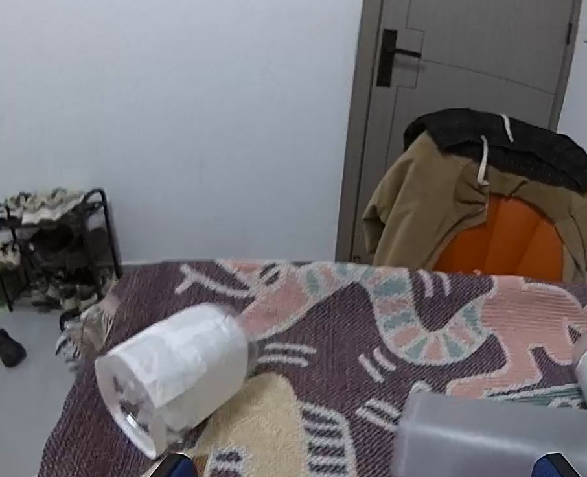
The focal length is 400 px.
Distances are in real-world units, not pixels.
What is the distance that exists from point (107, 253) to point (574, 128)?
2.056 meters

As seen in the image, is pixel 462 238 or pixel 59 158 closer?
pixel 462 238

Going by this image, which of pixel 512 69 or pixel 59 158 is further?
pixel 59 158

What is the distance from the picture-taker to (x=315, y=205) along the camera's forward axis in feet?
5.484

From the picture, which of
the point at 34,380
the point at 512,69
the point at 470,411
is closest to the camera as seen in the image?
the point at 470,411

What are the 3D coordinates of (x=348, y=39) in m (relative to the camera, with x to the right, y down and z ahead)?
(0.168, -0.766, 1.377)

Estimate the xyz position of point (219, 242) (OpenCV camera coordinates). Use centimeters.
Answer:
(-32.4, 0.7, 175.3)

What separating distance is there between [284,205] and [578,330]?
1.400 meters

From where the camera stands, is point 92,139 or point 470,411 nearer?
point 470,411

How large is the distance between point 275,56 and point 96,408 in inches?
56.55

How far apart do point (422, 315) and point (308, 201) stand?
4.386 feet

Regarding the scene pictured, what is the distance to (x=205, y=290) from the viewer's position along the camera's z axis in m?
0.361

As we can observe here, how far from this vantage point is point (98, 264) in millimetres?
1638

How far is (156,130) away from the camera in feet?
5.053

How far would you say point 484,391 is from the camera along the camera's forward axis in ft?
0.899

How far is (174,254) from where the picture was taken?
70.10 inches

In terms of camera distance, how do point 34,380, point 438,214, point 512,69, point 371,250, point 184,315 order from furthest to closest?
point 512,69 > point 34,380 > point 371,250 > point 438,214 > point 184,315

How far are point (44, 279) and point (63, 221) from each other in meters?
0.346

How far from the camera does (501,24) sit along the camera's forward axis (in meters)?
1.285

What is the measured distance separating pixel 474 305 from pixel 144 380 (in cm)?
29.4

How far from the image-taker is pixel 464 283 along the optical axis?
35.1cm

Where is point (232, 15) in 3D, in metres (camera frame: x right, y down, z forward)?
(-0.260, -0.865, 1.347)

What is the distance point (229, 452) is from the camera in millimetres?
228
